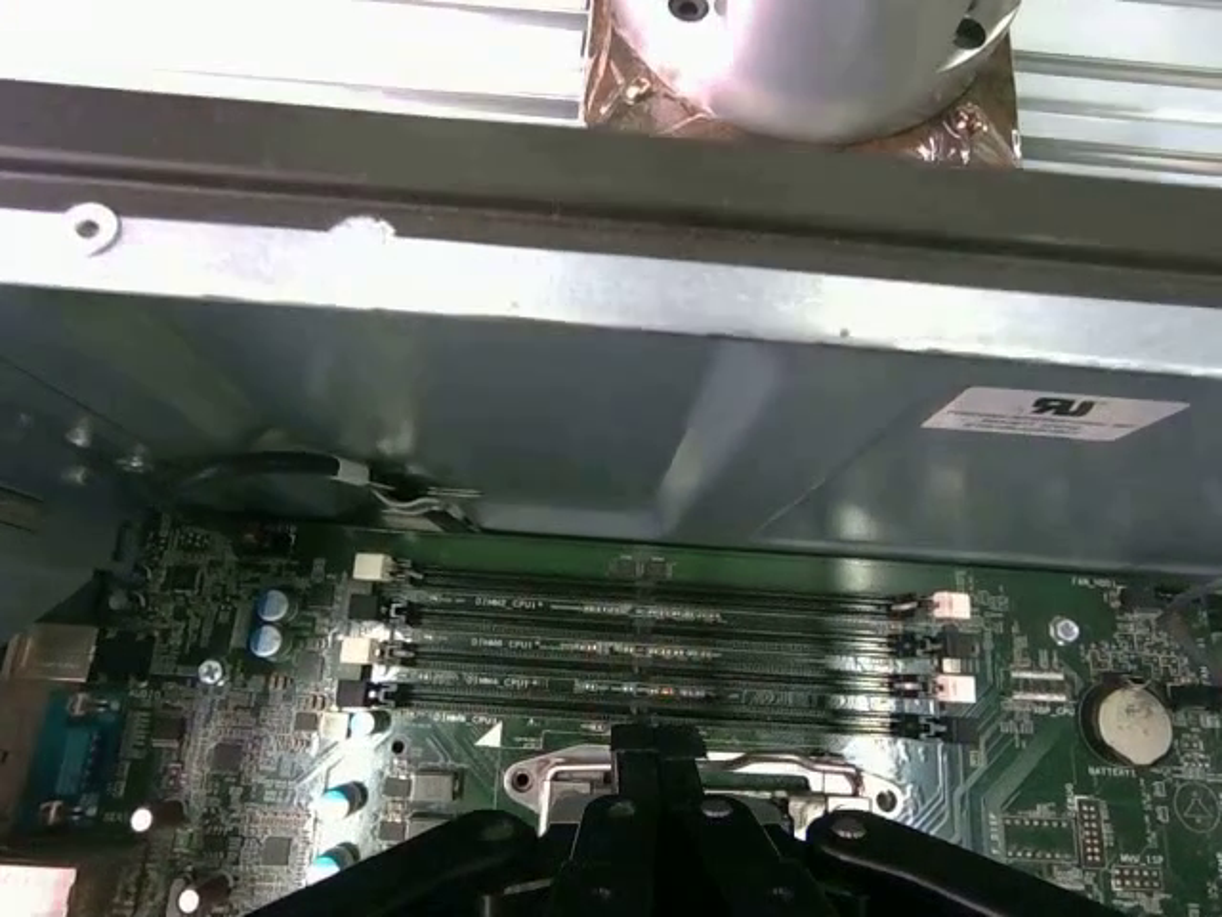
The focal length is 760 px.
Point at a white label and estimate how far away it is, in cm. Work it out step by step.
Location: (1016, 411)
Edges: (945, 406), (1155, 423)
Size in the image = sqrt((1155 - 945)**2 + (423 - 406)**2) = 211 px
Actual size ~ 3.2 cm
Depth = focal length * actual size / size in the image = 760 * 3.2 / 211 = 11.5 cm
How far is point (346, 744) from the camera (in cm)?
19.6
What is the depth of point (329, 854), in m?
0.18
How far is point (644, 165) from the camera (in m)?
0.07
